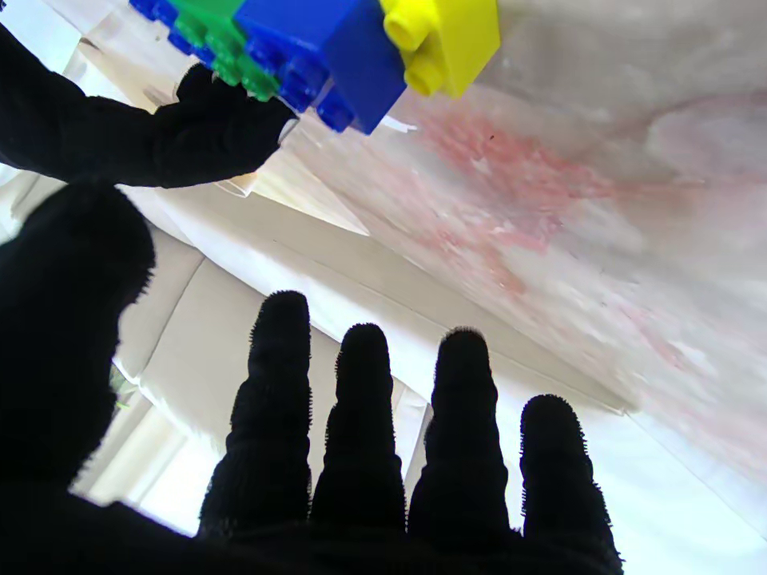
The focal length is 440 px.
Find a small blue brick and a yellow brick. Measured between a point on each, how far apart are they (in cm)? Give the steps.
Small blue brick: pixel (318, 45), depth ≈ 9.1 cm
Yellow brick: pixel (442, 30), depth ≈ 9.4 cm
Gap across the image ≈ 2.7 cm
Depth gap = 9.4 - 9.1 = 0.3 cm
Total distance = √(gap across the image² + depth gap²) = √(2.7² + 0.3²) = 2.7 cm
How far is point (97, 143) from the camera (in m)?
0.18
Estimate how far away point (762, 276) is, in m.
0.14
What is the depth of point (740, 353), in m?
0.19
